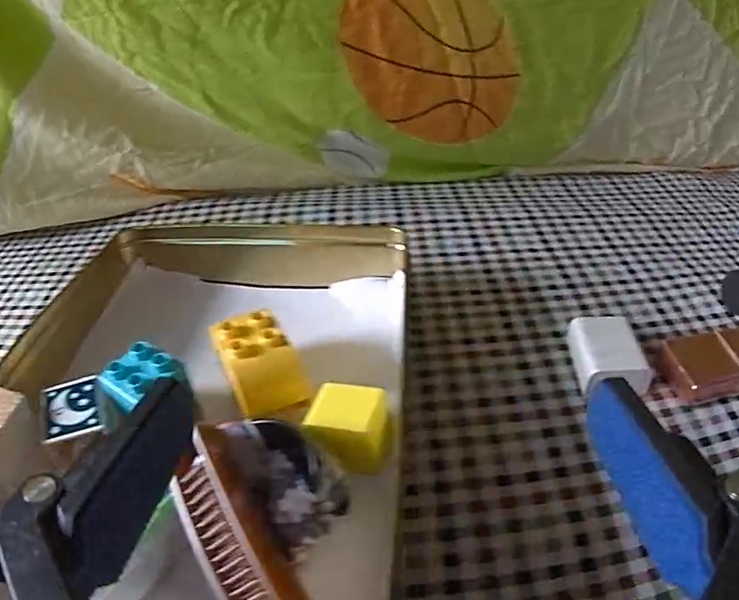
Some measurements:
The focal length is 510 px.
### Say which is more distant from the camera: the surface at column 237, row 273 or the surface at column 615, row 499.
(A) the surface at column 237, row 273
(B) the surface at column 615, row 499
A

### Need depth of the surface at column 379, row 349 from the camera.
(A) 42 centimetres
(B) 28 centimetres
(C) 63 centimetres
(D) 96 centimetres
B

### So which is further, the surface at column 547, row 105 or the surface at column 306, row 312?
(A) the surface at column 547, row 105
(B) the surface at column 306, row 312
A

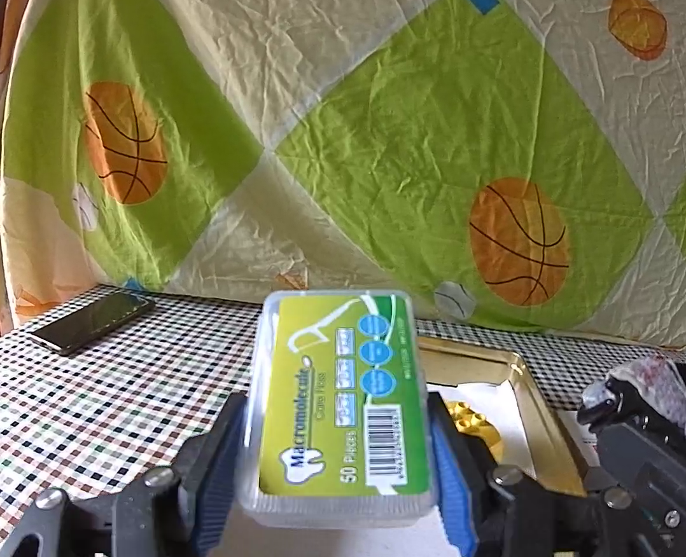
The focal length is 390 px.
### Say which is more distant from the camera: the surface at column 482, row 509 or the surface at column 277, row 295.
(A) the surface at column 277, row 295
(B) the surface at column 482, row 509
A

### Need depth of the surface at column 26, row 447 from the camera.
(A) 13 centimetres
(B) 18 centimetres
B

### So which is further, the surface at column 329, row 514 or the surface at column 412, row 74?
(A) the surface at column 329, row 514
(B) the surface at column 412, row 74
B

